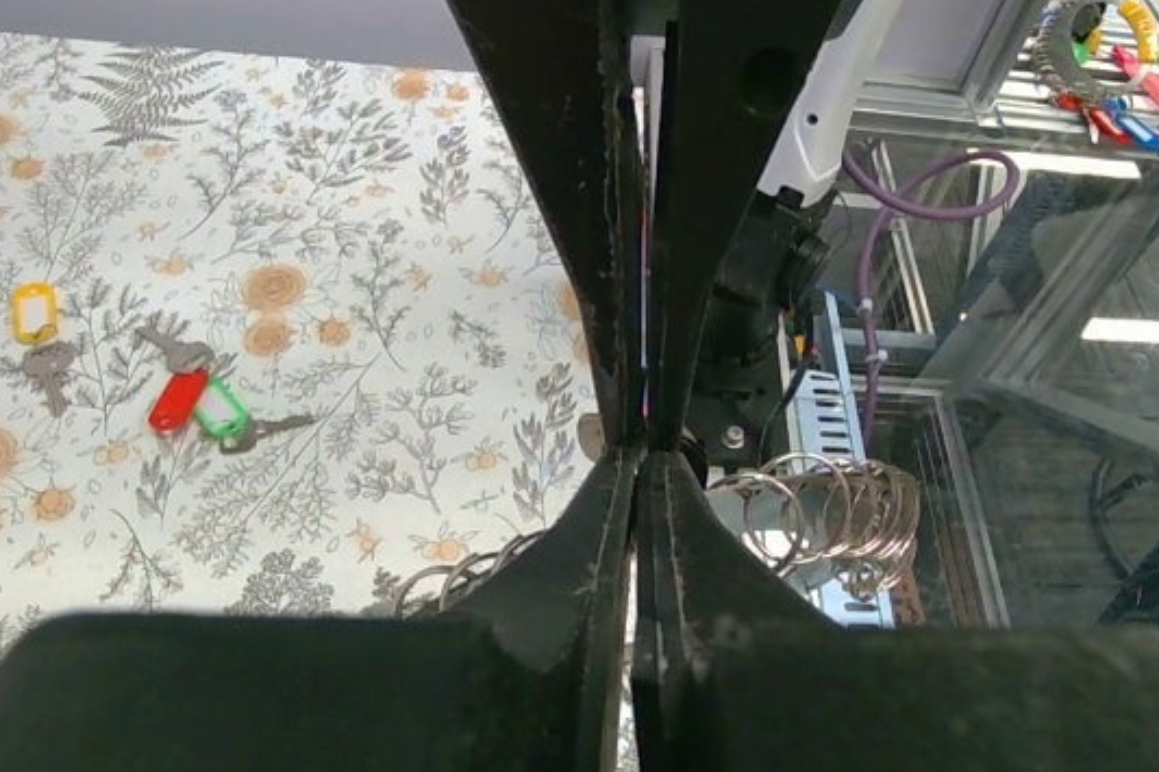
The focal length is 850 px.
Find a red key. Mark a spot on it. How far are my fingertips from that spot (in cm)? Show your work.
Where the fingertips would meet: at (631, 469), depth ≈ 14.9 cm
Red key: at (172, 412), depth ≈ 47.7 cm
Ahead = object depth - fingertip depth = 47.7 - 14.9 = 32.8 cm
Right of the fingertips ≈ -26.9 cm
Down from the fingertips ≈ 0.9 cm
Straight-line distance = √(ahead² + right² + down²) = √(32.8² + (-26.9)² + 0.9²) = 42.4 cm
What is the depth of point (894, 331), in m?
0.588
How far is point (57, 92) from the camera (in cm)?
62.7
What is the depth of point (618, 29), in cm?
9.8
